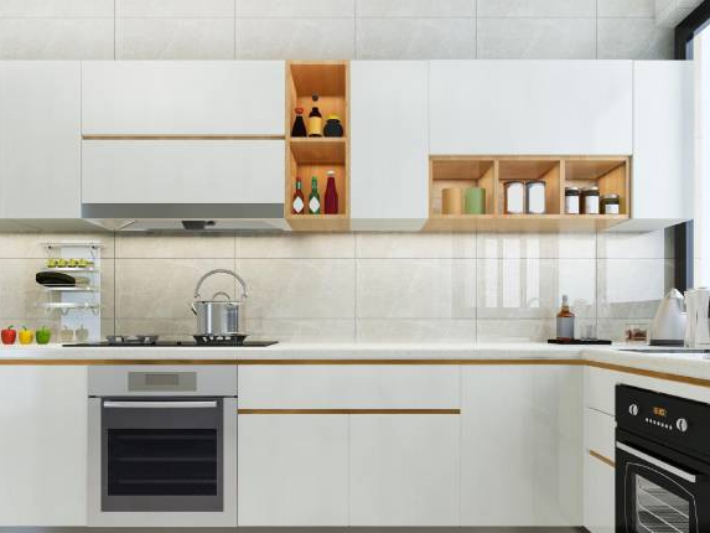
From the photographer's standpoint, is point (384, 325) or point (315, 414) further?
point (384, 325)

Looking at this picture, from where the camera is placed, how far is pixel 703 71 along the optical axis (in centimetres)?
314

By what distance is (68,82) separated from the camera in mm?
3014

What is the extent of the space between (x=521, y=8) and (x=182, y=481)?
287 centimetres

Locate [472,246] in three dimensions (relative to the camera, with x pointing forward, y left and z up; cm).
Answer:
(340, -62, 11)

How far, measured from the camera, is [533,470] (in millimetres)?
2723

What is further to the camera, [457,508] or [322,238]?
[322,238]

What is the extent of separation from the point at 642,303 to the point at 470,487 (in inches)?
55.5

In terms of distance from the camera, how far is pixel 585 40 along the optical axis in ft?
11.2

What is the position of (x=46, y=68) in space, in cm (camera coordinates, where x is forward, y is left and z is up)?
(302, 143, 92)

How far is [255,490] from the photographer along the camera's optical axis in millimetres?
2719

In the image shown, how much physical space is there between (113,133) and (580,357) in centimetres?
232

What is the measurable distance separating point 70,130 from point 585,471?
2.73 meters

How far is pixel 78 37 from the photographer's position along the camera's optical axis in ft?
11.3

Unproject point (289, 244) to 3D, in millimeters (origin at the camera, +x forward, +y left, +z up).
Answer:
(3396, 344, 113)

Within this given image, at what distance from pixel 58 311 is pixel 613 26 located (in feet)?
10.7

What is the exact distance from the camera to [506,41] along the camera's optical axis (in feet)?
11.2

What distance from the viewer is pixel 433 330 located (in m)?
3.37

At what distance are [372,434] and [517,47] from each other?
2.14 m

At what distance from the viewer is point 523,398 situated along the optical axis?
108 inches
